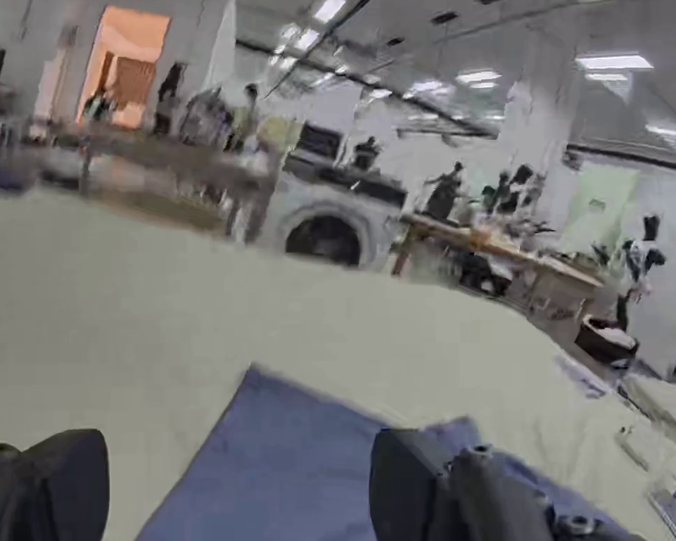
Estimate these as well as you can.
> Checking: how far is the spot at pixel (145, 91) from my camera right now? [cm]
Around 542.5 cm
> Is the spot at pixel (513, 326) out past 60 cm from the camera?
Yes
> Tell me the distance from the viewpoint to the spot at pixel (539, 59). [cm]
Around 613.0 cm
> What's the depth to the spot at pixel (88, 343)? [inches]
Around 17.6 in
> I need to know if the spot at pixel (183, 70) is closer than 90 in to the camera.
No
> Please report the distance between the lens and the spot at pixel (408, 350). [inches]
Around 32.9 in
